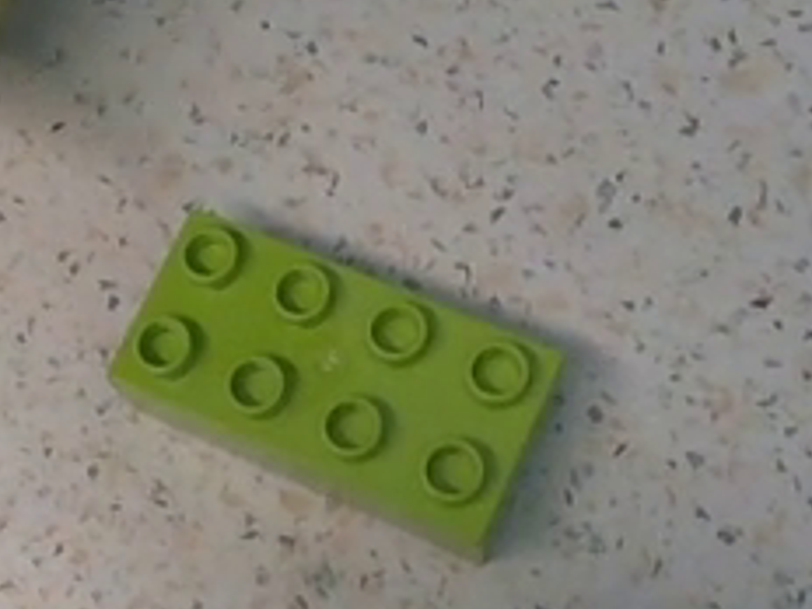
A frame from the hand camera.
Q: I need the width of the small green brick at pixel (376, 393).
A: Around 32 millimetres, I'd say.
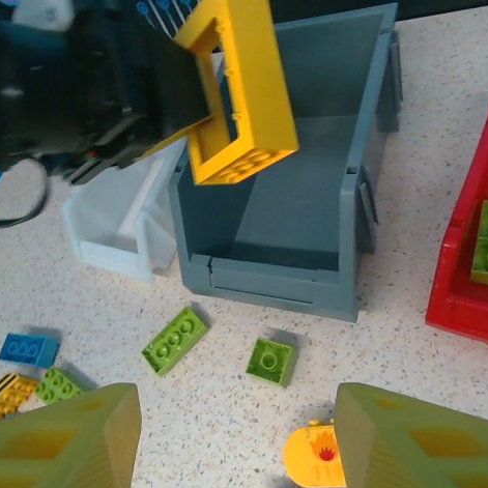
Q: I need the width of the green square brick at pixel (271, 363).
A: Around 35 millimetres, I'd say.
